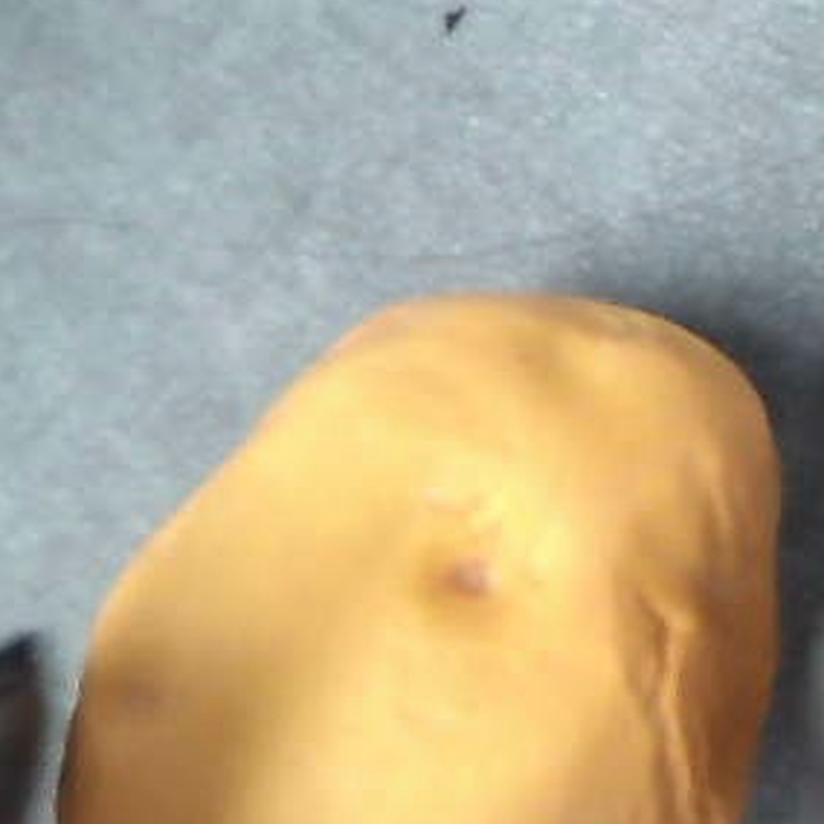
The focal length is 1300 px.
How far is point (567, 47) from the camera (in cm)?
17.4
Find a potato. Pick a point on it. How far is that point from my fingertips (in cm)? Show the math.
Where the fingertips would meet: at (431, 665), depth ≈ 13.4 cm
Potato: at (425, 691), depth ≈ 10.3 cm
Ahead = object depth - fingertip depth = 10.3 - 13.4 = -3.1 cm
Right of the fingertips ≈ 0.0 cm
Down from the fingertips ≈ -0.4 cm
Total distance = sqrt(ahead^2 + right^2 + down^2) = sqrt((-3.1)^2 + 0.0^2 + (-0.4)^2) = 3.1 cm
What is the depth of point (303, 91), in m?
0.181
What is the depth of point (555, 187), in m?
0.171
